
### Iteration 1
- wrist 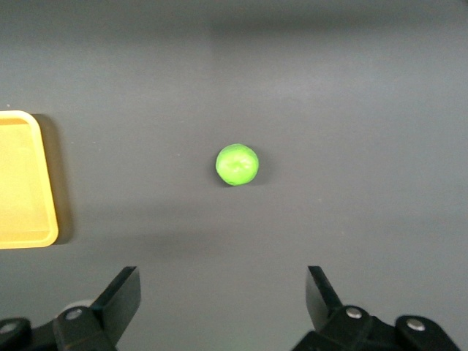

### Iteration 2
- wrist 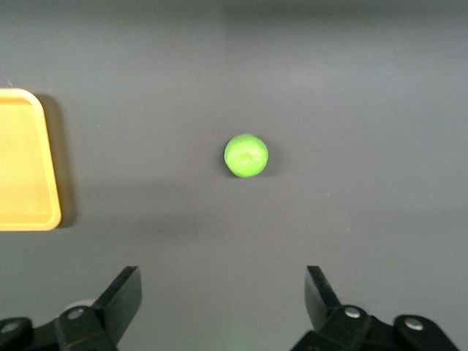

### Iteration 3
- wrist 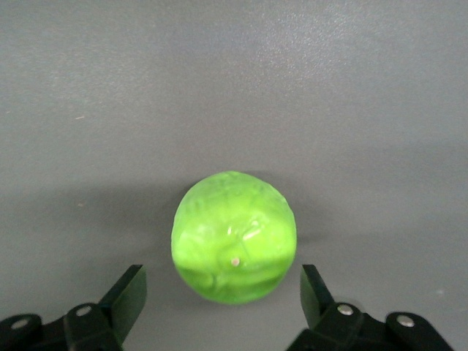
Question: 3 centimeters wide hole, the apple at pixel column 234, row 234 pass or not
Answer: nope

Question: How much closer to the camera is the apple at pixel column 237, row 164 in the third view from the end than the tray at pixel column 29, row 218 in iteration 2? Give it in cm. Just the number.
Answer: 8.5

